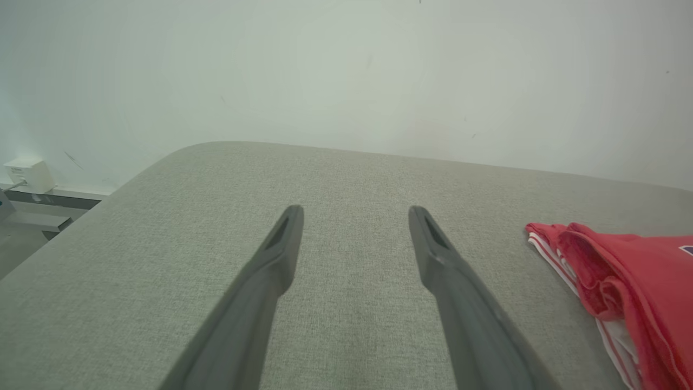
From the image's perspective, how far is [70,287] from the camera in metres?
0.201

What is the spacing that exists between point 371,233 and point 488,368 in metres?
0.209

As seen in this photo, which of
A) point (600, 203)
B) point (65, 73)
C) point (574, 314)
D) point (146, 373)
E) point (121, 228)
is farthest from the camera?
point (65, 73)

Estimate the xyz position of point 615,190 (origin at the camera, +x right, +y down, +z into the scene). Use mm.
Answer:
(437, -23, 411)

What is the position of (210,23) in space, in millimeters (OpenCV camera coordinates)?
(-280, -368, 516)

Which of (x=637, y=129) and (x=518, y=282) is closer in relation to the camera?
(x=518, y=282)

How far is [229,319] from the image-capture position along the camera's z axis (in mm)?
61

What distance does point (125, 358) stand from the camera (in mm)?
162

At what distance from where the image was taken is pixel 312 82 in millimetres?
573

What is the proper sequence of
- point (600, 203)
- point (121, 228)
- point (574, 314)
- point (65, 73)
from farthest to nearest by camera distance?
1. point (65, 73)
2. point (600, 203)
3. point (121, 228)
4. point (574, 314)

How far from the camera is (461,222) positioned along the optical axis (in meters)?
0.289

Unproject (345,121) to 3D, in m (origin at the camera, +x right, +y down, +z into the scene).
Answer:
(-0.007, -0.196, 0.618)

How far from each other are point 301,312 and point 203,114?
1.960ft

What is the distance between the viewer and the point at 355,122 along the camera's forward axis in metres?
0.619

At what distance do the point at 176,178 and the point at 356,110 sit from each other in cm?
40.3

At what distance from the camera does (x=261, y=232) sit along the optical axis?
25.8cm

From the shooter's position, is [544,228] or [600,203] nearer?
[544,228]

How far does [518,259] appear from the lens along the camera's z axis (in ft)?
0.823

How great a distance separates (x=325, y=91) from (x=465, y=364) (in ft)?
1.973

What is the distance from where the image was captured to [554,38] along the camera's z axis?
20.28 inches

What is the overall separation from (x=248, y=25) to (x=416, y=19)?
33.7cm

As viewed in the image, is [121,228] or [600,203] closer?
[121,228]

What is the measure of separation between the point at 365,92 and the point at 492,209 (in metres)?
0.393
